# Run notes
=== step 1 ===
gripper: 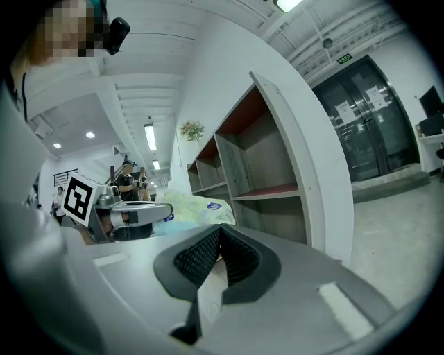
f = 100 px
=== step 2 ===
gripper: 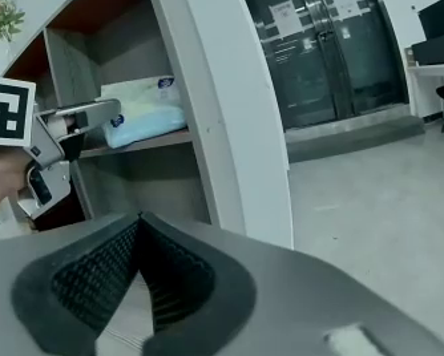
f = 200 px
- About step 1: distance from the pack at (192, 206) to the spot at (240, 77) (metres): 0.568
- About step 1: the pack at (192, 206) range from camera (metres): 0.182
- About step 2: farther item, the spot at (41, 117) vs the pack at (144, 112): pack at (144, 112)
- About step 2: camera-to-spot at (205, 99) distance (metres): 0.267
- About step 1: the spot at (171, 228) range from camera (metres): 0.162
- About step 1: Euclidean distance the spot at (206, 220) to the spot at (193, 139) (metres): 0.692
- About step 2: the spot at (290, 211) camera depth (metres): 0.394
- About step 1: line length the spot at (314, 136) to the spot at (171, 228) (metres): 0.397
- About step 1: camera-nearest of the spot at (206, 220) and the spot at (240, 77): spot at (206, 220)
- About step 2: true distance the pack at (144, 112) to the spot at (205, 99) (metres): 0.088
